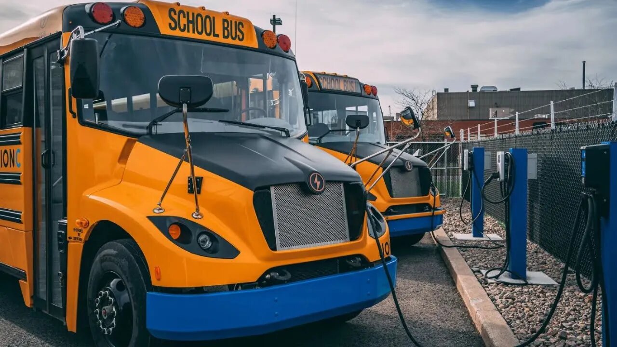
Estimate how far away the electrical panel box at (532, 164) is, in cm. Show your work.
Edge pixels: (532, 153), (532, 179)
Actual span ≈ 31.8 cm
Apparent span = 179 − 153 = 26 px
Focal length ≈ 590 px
Distance = focal length × actual span ÷ apparent span = 590 × 31.8 ÷ 26 = 721.6 cm
